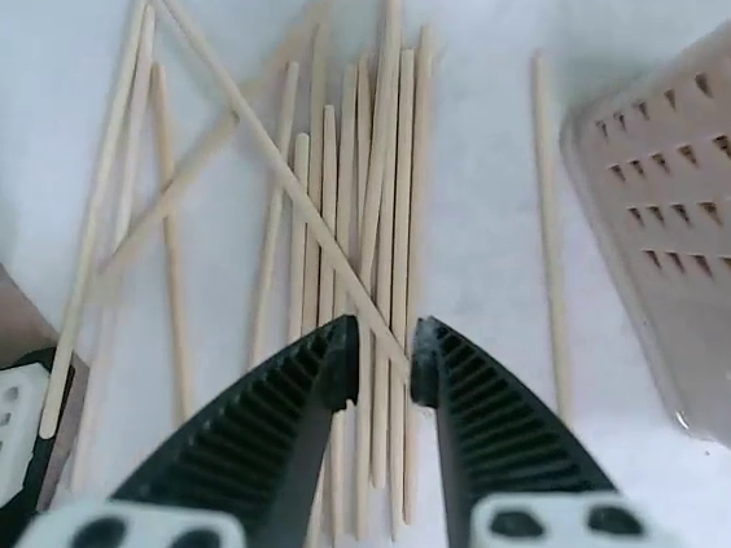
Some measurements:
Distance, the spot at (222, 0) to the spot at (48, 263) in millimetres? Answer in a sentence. It's about 128 millimetres.
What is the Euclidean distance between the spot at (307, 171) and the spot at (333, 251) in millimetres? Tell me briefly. Around 34 millimetres, point to point.
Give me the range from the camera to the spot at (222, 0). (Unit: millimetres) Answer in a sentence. The depth is 239 millimetres.
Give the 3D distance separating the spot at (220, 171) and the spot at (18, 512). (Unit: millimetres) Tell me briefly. roughly 158 millimetres
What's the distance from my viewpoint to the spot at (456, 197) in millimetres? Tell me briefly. About 237 millimetres from the camera.
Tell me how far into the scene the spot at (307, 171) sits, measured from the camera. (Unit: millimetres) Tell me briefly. 235 millimetres.
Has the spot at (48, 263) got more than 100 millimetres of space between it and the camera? yep
